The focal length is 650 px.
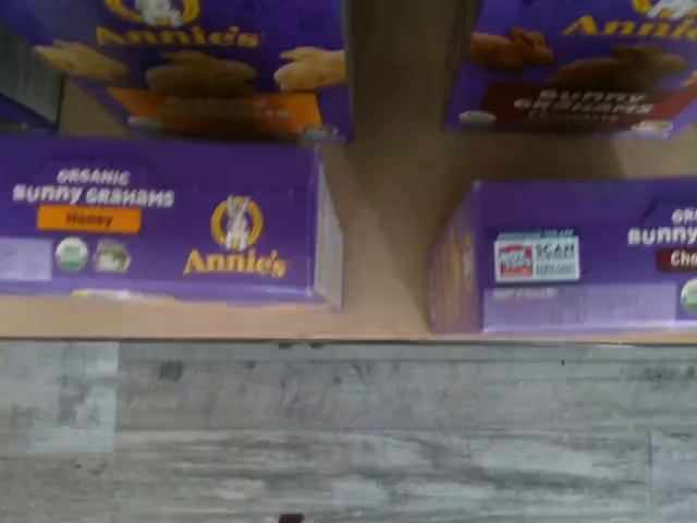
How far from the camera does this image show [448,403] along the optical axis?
18.18 inches

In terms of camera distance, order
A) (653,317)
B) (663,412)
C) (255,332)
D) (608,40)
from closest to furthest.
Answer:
(653,317), (608,40), (255,332), (663,412)

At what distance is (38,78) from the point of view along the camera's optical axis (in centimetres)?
39.1

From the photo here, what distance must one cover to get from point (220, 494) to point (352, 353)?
0.133 m

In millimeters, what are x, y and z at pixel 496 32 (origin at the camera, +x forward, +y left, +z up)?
(275, -57, 100)

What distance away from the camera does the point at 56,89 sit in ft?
1.343

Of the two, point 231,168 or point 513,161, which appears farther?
point 513,161

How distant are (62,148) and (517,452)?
361mm

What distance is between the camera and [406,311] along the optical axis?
401 mm

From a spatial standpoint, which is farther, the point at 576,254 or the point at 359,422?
the point at 359,422

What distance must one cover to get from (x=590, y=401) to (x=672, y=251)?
0.287m

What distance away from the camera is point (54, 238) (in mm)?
204

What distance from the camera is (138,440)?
0.463m

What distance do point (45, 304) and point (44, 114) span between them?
11.6cm

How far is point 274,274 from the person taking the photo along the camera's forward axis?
7.95 inches

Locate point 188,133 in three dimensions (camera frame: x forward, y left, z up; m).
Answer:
(0.392, 0.101, 0.083)

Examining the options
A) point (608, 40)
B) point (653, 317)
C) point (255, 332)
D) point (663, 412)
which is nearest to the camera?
point (653, 317)

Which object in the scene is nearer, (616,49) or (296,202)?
(296,202)

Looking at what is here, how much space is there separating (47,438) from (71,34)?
30.5cm

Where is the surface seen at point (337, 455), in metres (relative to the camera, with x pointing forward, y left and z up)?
(0.459, 0.015, -0.127)

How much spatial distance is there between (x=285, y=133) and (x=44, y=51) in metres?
0.138

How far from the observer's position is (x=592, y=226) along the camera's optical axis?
0.200 meters

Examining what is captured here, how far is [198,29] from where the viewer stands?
266mm
